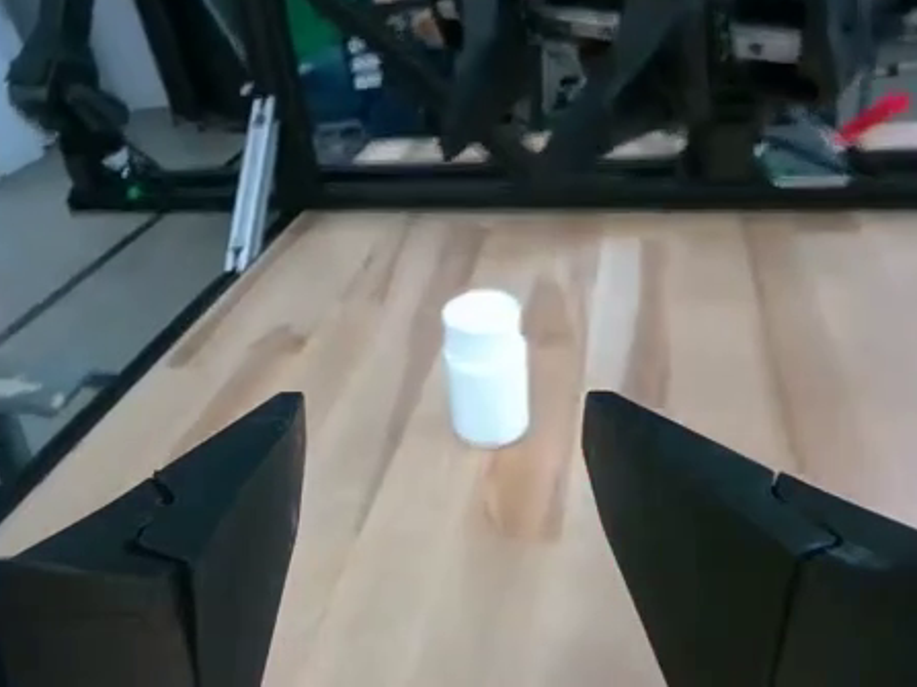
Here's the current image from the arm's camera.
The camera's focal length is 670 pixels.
Operator: How much do the fingers need to go left or right to get in line with the loose bottle near (x=483, y=366) (centimeters)?
Robot: Right 3 cm
Operator: For this image, determine the depth of the loose bottle near (x=483, y=366). [centimeters]
Robot: Roughly 31 cm
